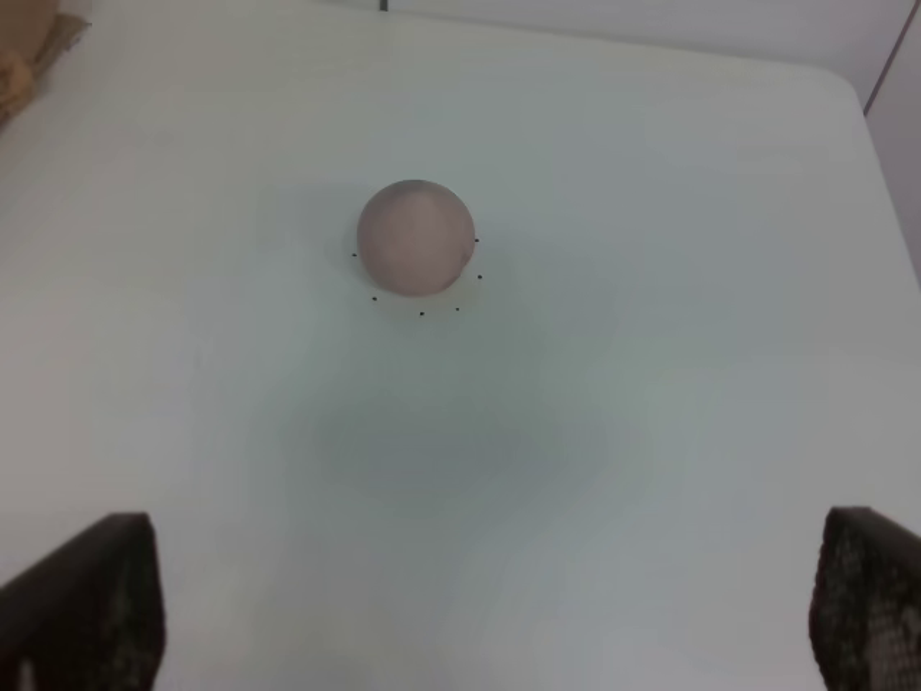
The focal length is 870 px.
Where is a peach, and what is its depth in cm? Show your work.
Location: (415, 239)
Endpoints: (357, 238), (475, 238)
Span in pixels = 475 - 357 = 118 px
True span ≈ 6.5 cm
Depth = focal length · true span / span in pixels = 870 · 6.5 / 118 = 47.9 cm
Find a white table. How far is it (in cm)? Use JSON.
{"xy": [648, 431], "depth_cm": 46.4}
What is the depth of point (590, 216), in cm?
57.2
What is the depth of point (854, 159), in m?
0.63
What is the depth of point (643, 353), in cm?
49.8
